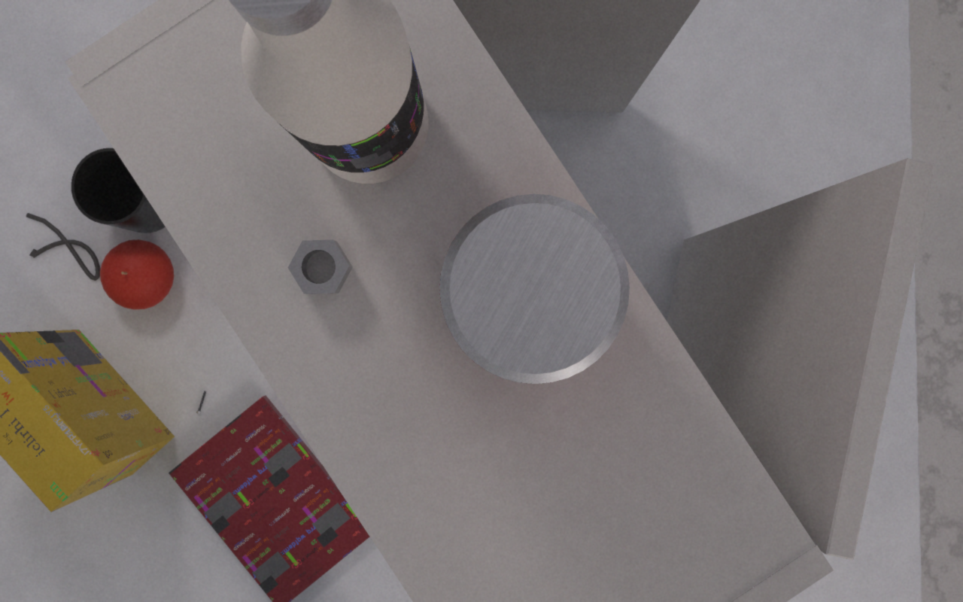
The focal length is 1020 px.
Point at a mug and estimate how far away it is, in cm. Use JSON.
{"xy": [112, 193], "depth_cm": 106.8}
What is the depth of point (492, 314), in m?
0.393
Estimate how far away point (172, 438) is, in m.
1.068
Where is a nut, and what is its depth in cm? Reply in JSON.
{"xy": [302, 260], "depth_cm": 49.1}
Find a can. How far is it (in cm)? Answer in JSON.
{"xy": [534, 288], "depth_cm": 39.4}
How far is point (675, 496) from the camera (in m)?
0.502
